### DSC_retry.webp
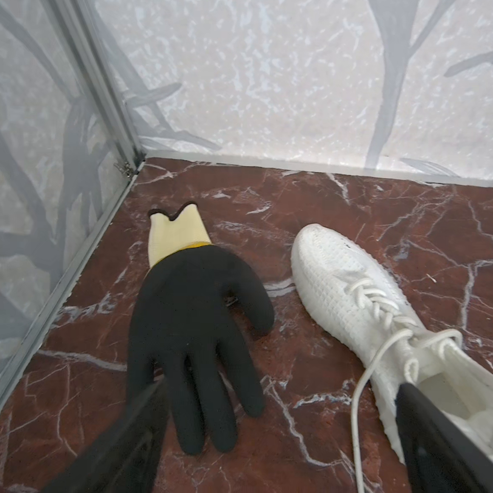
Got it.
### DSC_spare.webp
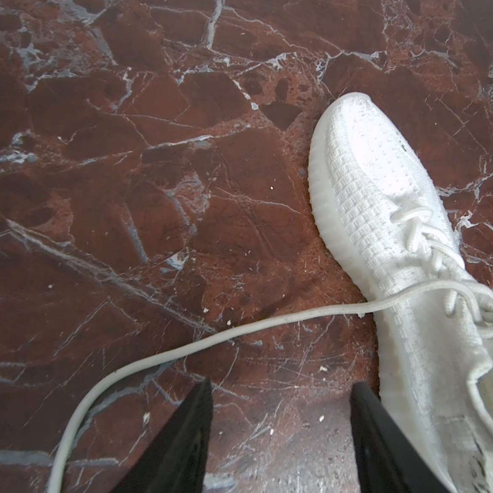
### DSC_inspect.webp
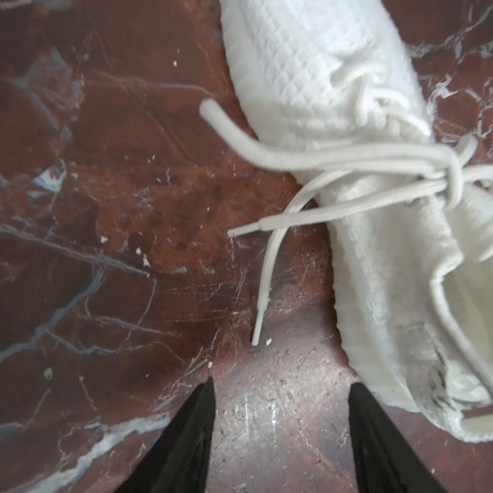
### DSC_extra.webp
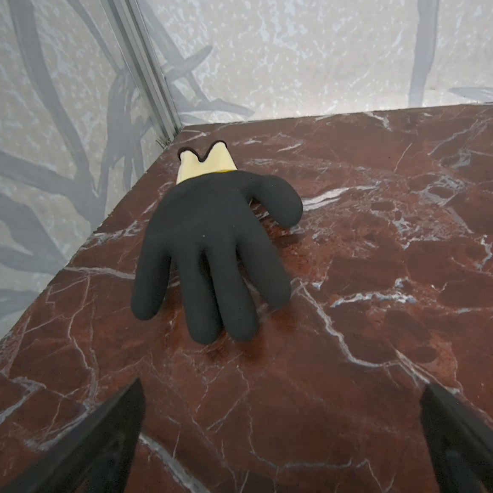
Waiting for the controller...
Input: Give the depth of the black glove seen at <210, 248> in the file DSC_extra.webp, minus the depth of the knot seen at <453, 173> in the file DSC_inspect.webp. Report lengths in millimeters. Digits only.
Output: 114
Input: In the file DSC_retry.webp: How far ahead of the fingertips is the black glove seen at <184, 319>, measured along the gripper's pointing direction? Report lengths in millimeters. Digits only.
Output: 139
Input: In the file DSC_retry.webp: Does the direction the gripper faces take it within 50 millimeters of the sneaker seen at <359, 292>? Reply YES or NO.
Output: NO
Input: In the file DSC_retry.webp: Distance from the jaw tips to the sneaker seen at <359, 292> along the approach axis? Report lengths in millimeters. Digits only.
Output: 150
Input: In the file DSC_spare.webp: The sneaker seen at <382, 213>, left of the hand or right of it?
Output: right
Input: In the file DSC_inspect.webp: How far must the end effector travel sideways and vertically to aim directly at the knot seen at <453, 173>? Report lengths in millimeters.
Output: 61 right; 62 up
